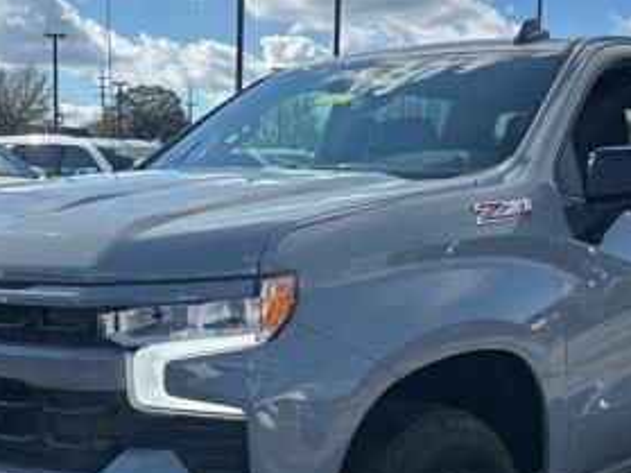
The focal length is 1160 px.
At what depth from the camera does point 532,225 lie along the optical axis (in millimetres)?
3277

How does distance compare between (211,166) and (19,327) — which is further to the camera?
(211,166)

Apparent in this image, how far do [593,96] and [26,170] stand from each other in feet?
31.6

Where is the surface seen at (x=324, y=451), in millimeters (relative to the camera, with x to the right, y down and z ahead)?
(20, 464, 2490)

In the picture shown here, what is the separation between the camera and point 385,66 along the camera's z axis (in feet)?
14.2

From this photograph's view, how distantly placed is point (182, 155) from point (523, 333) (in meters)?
1.69

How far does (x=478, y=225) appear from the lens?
3071 mm

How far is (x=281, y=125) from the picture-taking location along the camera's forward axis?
426 centimetres

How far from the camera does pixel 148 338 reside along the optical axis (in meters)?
2.45

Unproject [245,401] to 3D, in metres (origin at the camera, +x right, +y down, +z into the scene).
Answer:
(-0.15, 0.34, 2.39)

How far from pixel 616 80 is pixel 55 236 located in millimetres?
2171

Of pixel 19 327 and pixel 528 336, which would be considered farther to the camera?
pixel 528 336

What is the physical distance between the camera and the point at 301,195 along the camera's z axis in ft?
9.96

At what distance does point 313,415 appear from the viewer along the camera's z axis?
2.47 meters

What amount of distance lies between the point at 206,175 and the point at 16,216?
87cm

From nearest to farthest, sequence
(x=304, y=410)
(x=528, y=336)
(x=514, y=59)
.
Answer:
(x=304, y=410)
(x=528, y=336)
(x=514, y=59)

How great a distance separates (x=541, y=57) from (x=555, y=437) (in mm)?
1312

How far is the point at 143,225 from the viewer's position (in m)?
2.68

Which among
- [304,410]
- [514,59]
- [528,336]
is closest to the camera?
[304,410]

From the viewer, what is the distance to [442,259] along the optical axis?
2.92 m

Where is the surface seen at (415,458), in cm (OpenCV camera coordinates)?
(23, 52, 272)

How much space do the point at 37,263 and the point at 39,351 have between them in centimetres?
20

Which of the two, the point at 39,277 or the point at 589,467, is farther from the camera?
the point at 589,467
